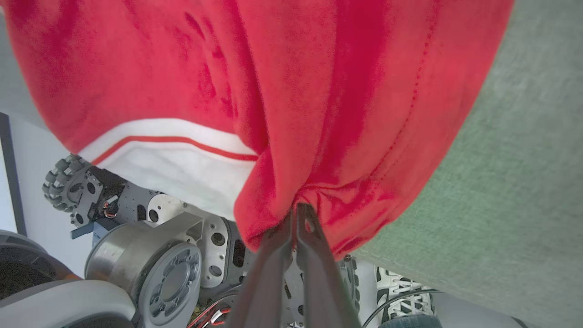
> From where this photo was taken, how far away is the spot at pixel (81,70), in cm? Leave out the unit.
13.3
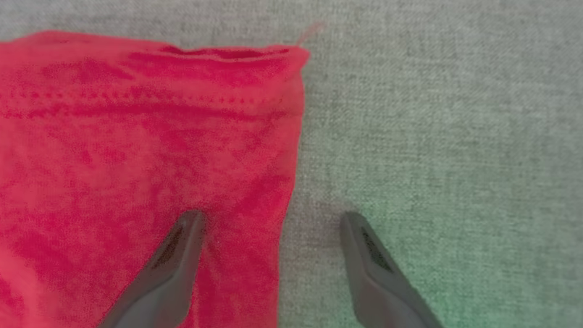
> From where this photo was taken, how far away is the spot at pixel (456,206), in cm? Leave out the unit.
11.7
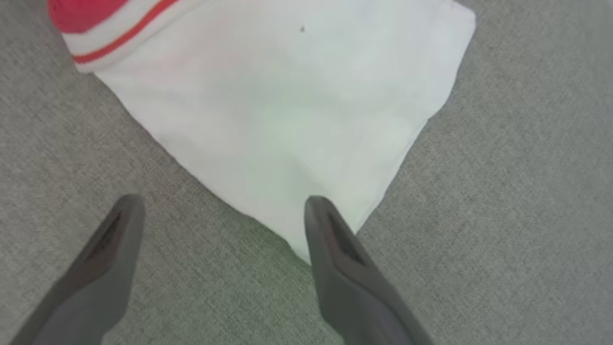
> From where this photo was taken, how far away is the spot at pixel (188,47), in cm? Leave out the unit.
14.4
